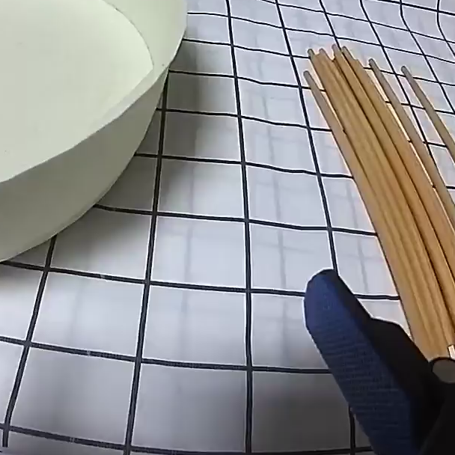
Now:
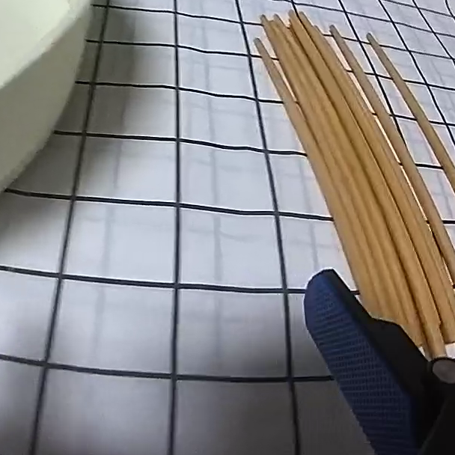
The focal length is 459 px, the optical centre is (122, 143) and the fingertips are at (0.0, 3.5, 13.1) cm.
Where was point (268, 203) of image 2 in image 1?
[322, 219]
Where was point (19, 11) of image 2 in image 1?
[97, 44]
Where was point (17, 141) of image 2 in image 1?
[111, 165]
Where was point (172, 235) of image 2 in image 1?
[243, 247]
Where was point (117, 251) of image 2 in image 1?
[196, 260]
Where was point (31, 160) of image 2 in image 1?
[117, 180]
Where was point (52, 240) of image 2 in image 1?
[138, 251]
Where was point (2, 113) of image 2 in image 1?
[103, 144]
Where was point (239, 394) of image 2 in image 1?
[304, 383]
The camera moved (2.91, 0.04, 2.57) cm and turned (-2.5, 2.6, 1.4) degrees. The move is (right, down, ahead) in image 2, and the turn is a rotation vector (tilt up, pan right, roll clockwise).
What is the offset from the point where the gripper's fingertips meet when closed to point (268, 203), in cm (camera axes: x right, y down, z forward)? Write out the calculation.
Same point in image 1: (322, 219)
Lens distortion: too large to triangulate
Depth ≈ 21.0 cm
Right of the camera ≈ 7.0 cm
Down from the camera ≈ 2.8 cm
From the fingertips = (right, down, depth) − fingertips = (7.0, 2.8, 21.0) − (0.0, 3.5, 13.1) = (7.0, -0.7, 7.9) cm
Between the fingers? no
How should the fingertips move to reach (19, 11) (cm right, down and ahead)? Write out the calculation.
Same point in image 1: (97, 44)
Lens distortion: too large to triangulate
Depth ≈ 26.4 cm
Right of the camera ≈ -6.2 cm
Down from the camera ≈ -8.0 cm
From the fingertips = (right, down, depth) − fingertips = (-6.2, -8.0, 26.4) − (0.0, 3.5, 13.1) = (-6.2, -11.5, 13.3) cm
Between the fingers? no
